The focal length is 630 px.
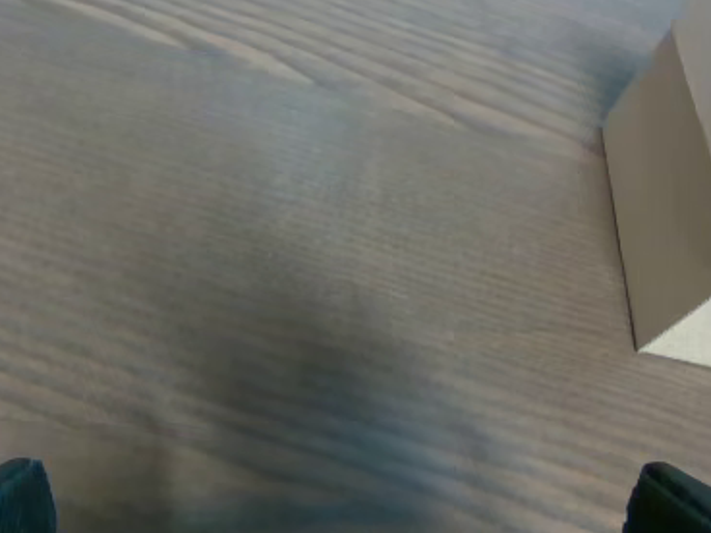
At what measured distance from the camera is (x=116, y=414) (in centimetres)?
18.8

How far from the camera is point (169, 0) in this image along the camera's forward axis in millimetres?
299

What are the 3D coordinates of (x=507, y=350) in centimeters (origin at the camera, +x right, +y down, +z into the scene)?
(5.6, 3.1, 23.5)

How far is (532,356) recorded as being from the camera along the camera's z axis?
0.236 meters

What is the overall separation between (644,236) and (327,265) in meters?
0.132

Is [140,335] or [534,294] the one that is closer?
[140,335]

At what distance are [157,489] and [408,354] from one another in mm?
94

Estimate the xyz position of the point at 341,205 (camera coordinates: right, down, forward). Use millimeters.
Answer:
(-6, -24, 254)

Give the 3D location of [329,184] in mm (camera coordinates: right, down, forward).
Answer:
(-11, -34, 258)

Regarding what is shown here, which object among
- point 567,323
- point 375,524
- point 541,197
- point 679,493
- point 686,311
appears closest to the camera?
point 679,493

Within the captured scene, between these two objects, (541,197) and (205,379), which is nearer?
(205,379)

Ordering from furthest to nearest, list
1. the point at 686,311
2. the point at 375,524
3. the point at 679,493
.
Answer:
the point at 686,311 → the point at 375,524 → the point at 679,493

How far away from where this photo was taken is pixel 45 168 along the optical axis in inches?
9.05

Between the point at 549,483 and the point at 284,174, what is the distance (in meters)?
0.151

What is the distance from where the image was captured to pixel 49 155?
0.766ft

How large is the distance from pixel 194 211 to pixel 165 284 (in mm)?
34

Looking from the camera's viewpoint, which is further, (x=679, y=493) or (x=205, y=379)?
(x=205, y=379)

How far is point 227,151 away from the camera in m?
0.255

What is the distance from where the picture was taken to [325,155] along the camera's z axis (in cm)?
26.7

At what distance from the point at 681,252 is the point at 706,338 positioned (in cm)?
3.4

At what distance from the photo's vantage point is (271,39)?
301 mm

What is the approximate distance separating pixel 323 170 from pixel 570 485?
151 mm

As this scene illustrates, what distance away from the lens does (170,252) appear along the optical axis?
0.224 meters
